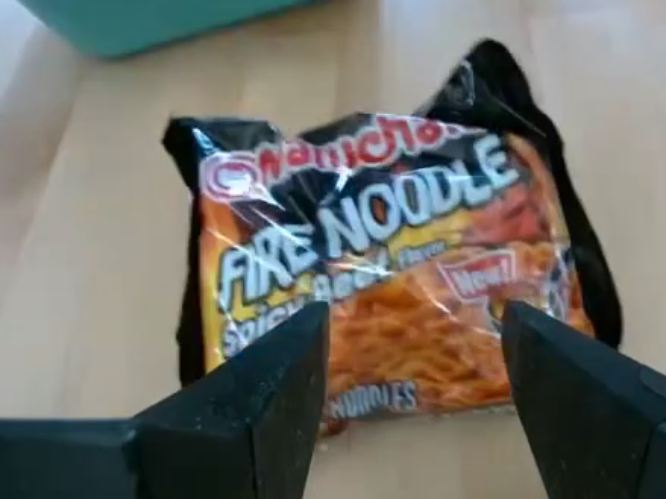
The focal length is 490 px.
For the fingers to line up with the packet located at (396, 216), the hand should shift 2 millimeters to the left.
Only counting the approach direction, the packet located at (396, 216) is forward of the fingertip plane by 44 millimeters.
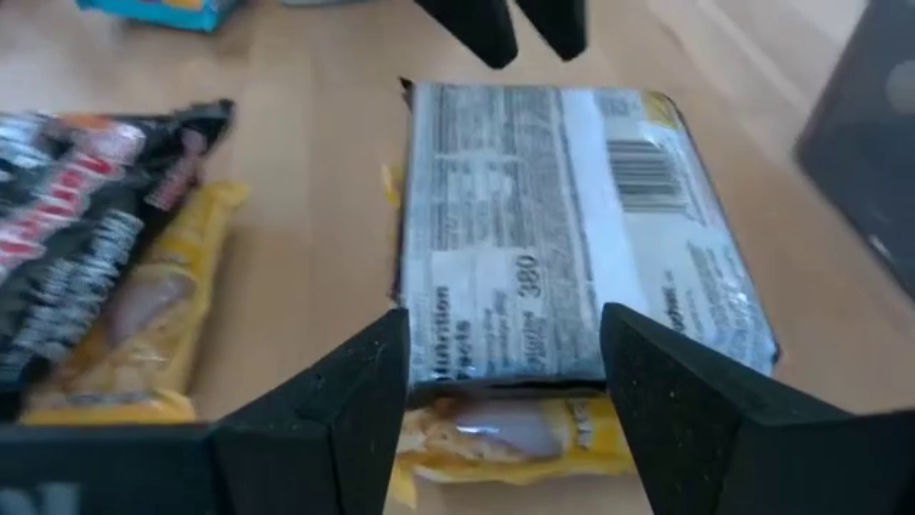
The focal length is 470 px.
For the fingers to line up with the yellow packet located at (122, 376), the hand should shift 122 millimeters to the left.
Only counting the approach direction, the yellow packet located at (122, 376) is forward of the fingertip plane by 35 millimeters.
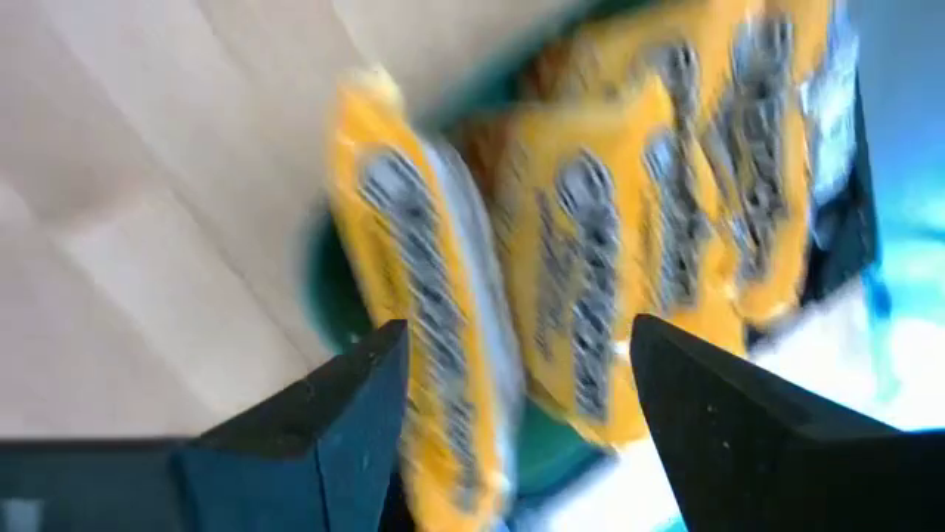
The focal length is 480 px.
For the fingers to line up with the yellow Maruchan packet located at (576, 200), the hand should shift 22 millimeters to the right.
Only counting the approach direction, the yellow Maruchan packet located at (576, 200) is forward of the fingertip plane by 51 millimeters.
